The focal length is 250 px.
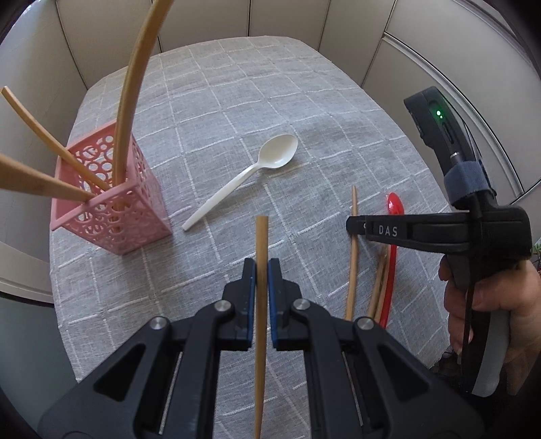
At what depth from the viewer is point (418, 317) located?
171 mm

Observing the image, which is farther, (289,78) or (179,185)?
(289,78)

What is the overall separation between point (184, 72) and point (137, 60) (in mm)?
349

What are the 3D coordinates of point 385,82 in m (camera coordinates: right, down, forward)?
(0.492, -0.509, 0.589)

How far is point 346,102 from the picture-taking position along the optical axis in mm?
306

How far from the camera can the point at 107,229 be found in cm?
13.0

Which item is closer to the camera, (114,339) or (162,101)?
(114,339)

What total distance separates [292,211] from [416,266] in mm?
172

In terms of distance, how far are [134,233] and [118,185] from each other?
6.8 centimetres

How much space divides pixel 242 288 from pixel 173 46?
3.204 feet

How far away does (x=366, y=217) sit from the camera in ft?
0.566

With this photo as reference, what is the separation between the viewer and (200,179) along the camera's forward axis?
0.721 feet

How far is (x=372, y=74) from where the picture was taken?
63.1 centimetres

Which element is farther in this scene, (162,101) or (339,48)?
(339,48)

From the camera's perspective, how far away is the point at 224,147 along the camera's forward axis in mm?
240

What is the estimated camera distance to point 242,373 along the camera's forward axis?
14.6 cm

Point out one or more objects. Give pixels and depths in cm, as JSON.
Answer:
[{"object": "wooden chopstick", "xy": [261, 243], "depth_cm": 11.1}, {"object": "grey checked cloth", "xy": [270, 87], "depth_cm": 30.5}, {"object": "pink lattice holder", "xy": [112, 206], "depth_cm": 11.1}, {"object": "white spoon", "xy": [250, 172], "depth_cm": 21.4}]

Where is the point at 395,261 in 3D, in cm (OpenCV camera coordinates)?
(15.6, 5.6, 19.9)
